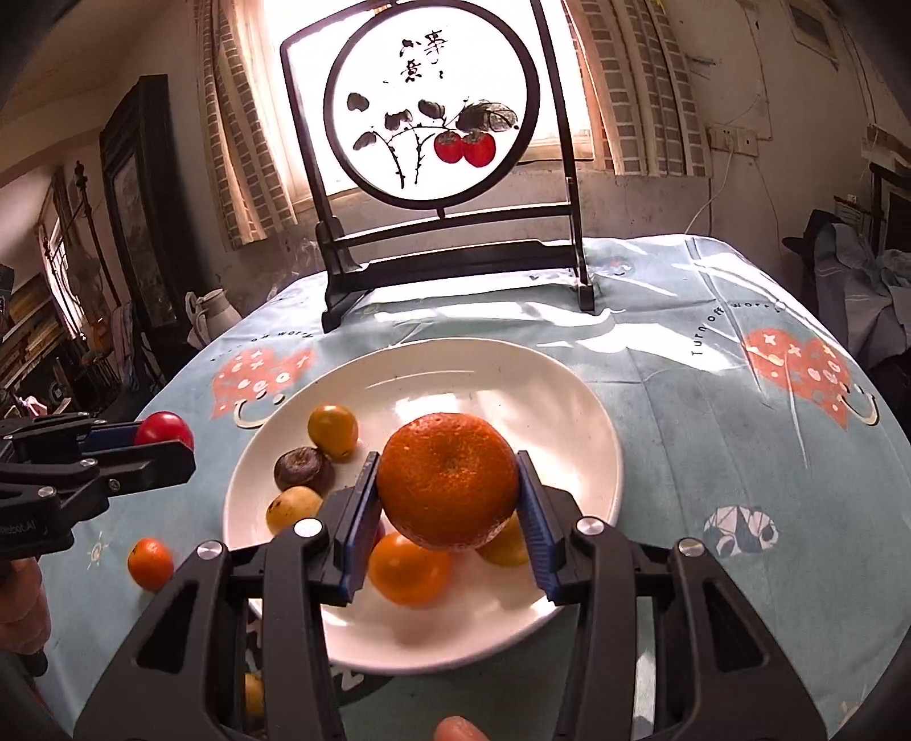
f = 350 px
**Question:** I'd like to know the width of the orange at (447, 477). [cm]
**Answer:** Probably around 4.2 centimeters.

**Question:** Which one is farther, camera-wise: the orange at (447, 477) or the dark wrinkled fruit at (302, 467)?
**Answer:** The dark wrinkled fruit is more distant.

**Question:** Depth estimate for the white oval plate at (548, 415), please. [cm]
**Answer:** About 23.9 centimeters from the camera.

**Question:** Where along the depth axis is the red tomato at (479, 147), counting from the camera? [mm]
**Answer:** I'd estimate 350 millimeters.

